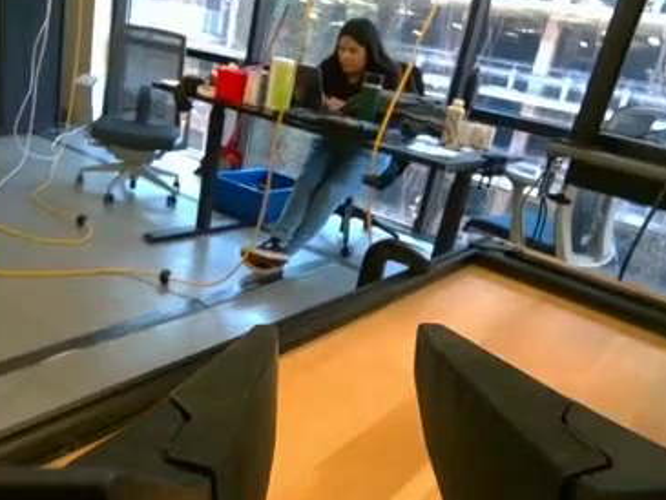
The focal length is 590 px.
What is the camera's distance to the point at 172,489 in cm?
4.7

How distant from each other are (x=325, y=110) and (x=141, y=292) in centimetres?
109.4

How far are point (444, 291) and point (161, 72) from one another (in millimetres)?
3333

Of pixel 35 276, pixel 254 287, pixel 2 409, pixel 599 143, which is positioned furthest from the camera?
pixel 254 287

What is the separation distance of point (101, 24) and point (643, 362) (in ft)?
14.265

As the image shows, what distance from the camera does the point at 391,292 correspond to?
632 mm

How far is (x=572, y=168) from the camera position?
1.127m

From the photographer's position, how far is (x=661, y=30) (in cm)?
294.4

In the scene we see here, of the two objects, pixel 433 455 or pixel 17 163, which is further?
pixel 17 163

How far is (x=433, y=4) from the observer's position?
3387 millimetres

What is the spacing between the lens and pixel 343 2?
361.6 centimetres

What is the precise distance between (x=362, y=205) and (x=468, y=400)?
354.5cm

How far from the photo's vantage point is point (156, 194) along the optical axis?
368.3 cm

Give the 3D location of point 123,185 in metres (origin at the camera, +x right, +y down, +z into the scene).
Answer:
(-1.357, -0.418, 3.697)

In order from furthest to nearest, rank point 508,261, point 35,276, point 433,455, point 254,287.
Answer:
point 254,287 > point 35,276 > point 508,261 > point 433,455

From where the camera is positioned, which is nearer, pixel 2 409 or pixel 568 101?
pixel 2 409

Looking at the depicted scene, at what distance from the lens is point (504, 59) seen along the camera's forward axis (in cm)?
336.4

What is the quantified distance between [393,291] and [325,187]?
7.111ft

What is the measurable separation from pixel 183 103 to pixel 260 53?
4.461 feet

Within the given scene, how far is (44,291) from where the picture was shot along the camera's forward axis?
220.8 centimetres

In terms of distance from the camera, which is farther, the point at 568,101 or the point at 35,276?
the point at 568,101

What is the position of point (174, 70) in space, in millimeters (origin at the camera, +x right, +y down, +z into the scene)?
(-992, -1119, 3593)

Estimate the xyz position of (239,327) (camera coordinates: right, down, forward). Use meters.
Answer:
(-0.369, 0.304, 2.294)
